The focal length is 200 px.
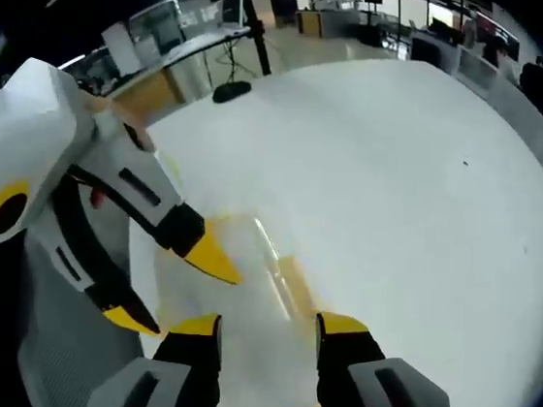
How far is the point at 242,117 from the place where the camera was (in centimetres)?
39.1

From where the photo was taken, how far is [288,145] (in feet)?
1.05

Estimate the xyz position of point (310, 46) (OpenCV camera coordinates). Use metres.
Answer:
(0.731, -2.906, 2.931)

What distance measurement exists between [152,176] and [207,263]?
6.0 cm

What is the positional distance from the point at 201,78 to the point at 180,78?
0.19m

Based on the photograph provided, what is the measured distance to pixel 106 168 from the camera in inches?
3.03

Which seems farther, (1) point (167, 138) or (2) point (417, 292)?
(1) point (167, 138)

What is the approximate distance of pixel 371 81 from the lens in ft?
1.42

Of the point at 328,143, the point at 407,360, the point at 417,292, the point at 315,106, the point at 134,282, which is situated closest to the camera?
the point at 407,360

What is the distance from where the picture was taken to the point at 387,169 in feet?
0.87

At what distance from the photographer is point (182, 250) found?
10.7cm

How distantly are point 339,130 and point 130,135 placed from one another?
0.32 m

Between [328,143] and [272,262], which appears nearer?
[272,262]

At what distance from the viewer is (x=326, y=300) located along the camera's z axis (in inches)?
7.39

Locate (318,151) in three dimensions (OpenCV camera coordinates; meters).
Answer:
(0.072, -0.080, 0.303)

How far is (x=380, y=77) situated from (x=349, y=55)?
322.0 cm

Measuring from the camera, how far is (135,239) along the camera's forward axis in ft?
0.89

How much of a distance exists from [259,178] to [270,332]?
200mm

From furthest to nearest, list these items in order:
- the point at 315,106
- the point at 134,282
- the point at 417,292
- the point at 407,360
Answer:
the point at 315,106
the point at 134,282
the point at 417,292
the point at 407,360

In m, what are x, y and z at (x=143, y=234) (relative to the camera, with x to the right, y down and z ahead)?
(-0.200, 0.046, 0.272)

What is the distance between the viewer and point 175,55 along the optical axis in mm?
455

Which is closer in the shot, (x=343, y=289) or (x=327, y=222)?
(x=343, y=289)

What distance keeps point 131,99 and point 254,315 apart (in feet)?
6.37
